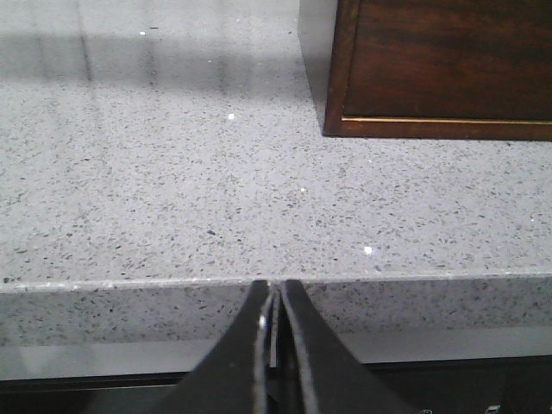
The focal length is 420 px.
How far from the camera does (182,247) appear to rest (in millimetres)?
202

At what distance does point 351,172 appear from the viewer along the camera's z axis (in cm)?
25.6

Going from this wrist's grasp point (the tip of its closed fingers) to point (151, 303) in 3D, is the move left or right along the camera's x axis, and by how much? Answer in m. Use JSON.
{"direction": "left", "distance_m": 0.055}

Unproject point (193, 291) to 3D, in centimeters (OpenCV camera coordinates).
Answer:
(-3.6, 4.4, 18.7)

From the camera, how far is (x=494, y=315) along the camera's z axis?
20.6 centimetres

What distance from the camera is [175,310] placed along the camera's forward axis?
19.2cm

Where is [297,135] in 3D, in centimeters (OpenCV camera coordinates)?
(1.5, -3.7, 29.2)

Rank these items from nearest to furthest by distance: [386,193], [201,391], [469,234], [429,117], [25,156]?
[201,391], [469,234], [386,193], [25,156], [429,117]

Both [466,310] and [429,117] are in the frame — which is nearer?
[466,310]

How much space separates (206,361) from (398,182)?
7.79 inches

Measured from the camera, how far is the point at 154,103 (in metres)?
0.33

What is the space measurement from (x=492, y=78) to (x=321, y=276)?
17.7 cm

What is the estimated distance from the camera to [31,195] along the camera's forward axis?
0.23 metres

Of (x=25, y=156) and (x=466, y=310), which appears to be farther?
(x=25, y=156)

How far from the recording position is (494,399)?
0.21 m

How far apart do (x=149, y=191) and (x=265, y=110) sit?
0.12m

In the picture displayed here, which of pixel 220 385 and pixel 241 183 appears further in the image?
pixel 241 183

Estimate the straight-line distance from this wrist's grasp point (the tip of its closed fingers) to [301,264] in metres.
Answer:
0.08

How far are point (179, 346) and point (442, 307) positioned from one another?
126 mm

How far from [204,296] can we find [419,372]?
114 mm

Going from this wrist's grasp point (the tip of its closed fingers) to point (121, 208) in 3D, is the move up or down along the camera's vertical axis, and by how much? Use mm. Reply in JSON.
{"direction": "up", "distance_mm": 23}

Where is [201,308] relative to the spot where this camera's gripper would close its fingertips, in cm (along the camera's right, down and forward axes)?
(-3.4, 2.1, 7.7)

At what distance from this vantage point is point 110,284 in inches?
7.22

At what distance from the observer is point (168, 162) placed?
26.1cm

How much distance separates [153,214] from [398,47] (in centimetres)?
17.2

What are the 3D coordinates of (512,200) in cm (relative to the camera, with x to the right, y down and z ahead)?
(13.1, 0.6, 23.7)

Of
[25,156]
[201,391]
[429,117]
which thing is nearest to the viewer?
[201,391]
